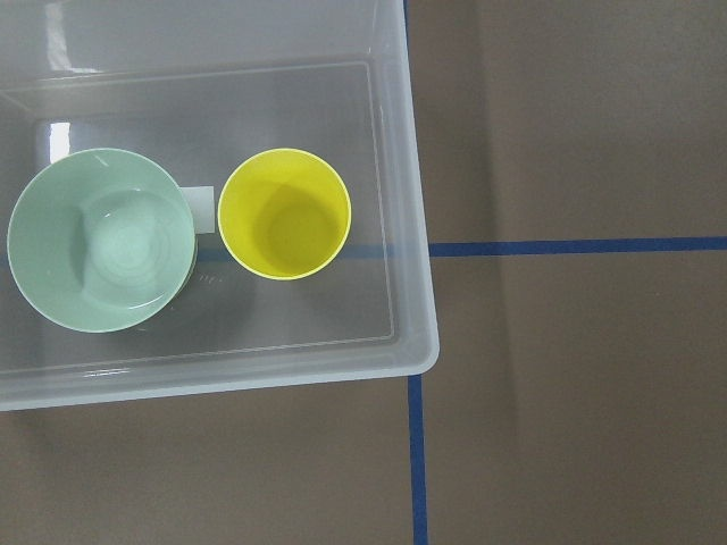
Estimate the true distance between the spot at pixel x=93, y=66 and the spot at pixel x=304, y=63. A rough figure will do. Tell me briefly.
Somewhere around 16cm.
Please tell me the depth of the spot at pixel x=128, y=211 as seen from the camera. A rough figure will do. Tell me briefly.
Somewhere near 38cm.
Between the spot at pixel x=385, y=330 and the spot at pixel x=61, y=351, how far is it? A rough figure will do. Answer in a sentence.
It comes to 23cm.
